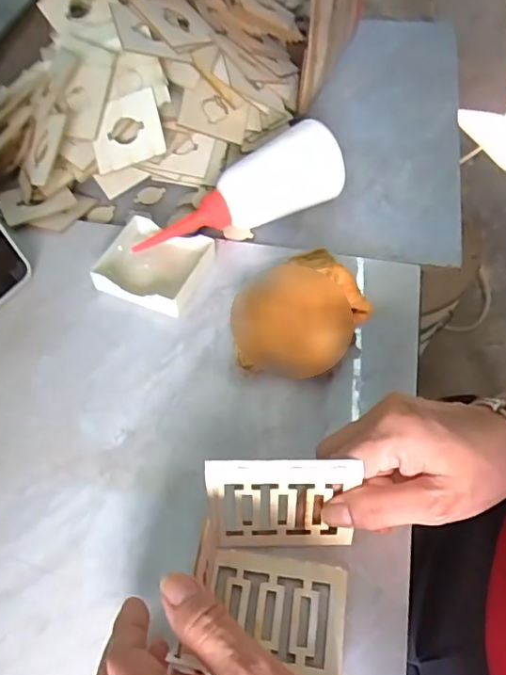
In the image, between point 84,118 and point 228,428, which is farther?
point 84,118

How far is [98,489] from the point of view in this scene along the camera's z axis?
13.07 inches

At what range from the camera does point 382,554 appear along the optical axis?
0.30 metres

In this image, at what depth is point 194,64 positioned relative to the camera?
50.7 centimetres

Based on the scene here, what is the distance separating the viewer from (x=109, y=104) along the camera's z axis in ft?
1.61

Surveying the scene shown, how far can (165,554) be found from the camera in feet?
1.01

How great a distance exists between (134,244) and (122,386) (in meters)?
0.14

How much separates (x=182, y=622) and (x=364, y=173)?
16.38 inches

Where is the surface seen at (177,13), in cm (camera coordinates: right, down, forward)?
(-7.1, -30.2, 52.9)

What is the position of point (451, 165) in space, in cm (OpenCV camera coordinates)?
(18.2, -15.7, 51.3)

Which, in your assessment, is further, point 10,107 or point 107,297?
point 10,107

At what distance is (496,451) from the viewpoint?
0.871ft

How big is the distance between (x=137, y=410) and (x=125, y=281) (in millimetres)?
114

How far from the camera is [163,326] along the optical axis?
414mm

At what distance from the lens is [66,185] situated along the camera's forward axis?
503 mm

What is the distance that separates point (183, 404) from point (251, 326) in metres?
0.07

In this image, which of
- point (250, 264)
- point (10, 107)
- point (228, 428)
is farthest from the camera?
point (10, 107)

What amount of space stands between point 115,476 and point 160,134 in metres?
0.30

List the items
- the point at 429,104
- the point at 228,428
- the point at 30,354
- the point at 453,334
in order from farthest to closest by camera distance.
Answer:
1. the point at 453,334
2. the point at 429,104
3. the point at 30,354
4. the point at 228,428

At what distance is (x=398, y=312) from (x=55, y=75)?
14.73 inches

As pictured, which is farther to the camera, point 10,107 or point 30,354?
point 10,107

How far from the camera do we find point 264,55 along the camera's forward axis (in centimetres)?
53.1

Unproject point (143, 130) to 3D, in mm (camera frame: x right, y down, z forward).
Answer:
(-96, -179, 484)
